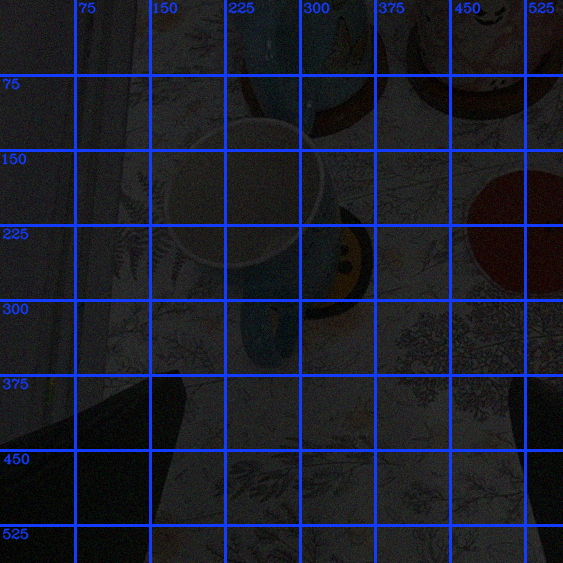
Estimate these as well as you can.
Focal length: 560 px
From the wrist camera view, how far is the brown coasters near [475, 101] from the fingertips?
29.0 cm

